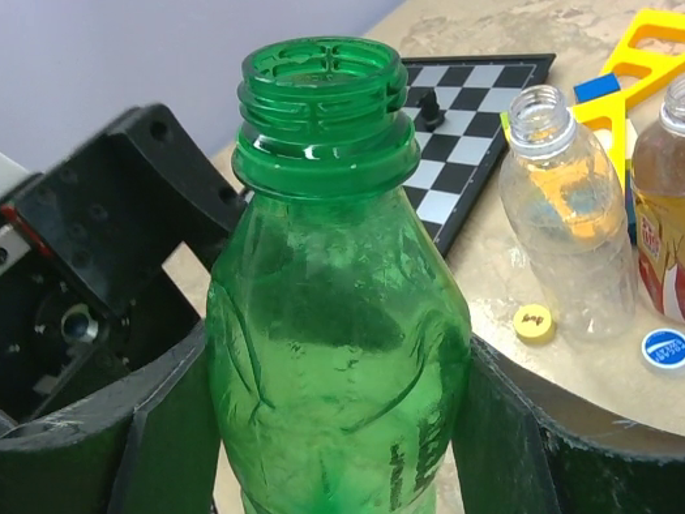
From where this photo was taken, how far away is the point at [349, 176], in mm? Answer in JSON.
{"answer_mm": 92}
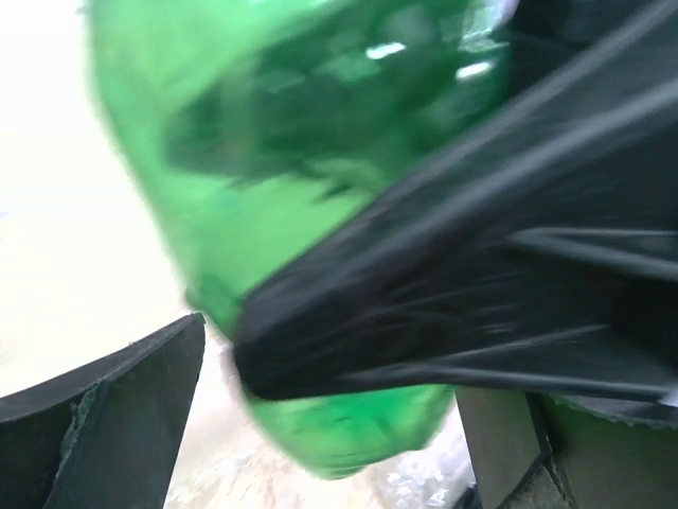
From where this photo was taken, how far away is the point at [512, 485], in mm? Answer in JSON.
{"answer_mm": 90}
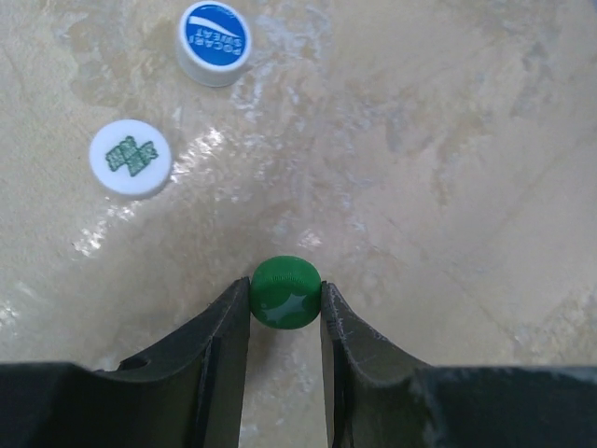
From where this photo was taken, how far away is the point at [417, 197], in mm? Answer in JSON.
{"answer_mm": 200}
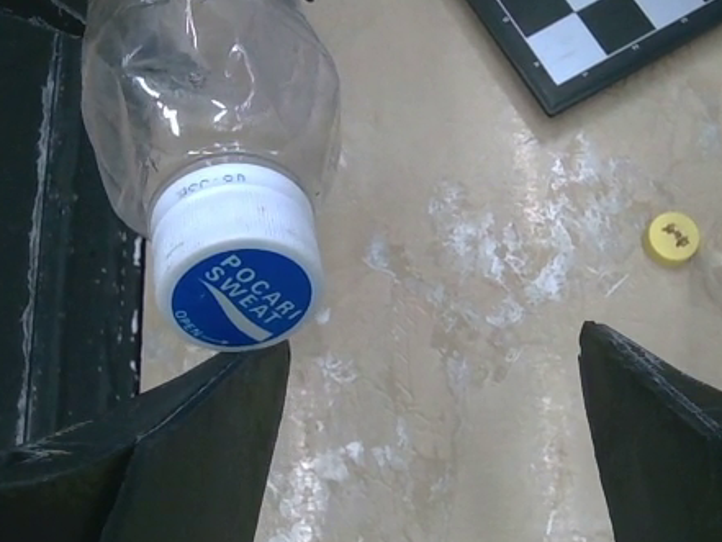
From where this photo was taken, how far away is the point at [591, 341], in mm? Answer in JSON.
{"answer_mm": 137}
